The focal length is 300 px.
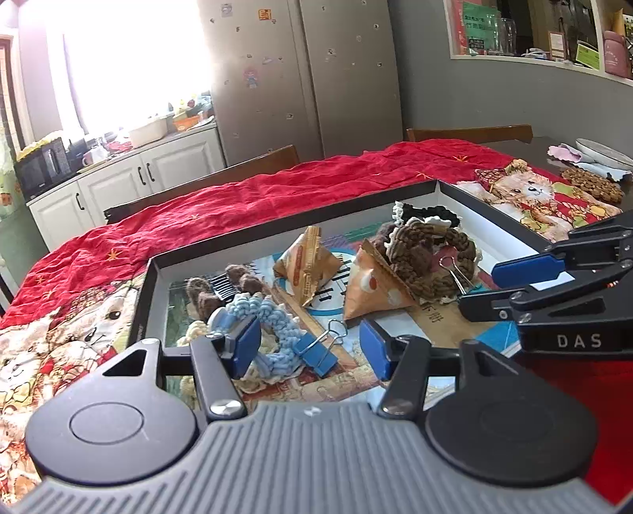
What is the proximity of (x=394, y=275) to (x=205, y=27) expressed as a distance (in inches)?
50.38

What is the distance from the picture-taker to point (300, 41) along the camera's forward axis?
1.055 metres

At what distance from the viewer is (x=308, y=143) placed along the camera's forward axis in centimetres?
130.2

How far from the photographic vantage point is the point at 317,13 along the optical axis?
1003 mm

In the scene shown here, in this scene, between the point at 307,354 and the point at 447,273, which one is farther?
the point at 447,273

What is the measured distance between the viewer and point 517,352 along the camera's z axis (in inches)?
4.56

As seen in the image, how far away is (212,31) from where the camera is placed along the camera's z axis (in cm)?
91.2

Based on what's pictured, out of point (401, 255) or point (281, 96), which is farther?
point (281, 96)

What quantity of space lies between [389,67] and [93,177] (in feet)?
5.640

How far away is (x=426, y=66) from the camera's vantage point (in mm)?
1132

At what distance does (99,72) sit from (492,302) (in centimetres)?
235.2

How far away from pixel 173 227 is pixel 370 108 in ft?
4.084

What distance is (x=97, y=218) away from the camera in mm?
1410

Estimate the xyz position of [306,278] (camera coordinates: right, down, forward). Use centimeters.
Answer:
(-0.6, 2.0, 21.6)

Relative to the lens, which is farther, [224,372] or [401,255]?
[401,255]

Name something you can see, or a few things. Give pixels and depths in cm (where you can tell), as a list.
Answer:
- blue crocheted ring [269,320]
- blue binder clip [317,356]: 16.8 cm

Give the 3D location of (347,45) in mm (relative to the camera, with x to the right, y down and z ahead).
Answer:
(156, -958, 1121)

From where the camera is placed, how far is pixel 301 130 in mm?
1264
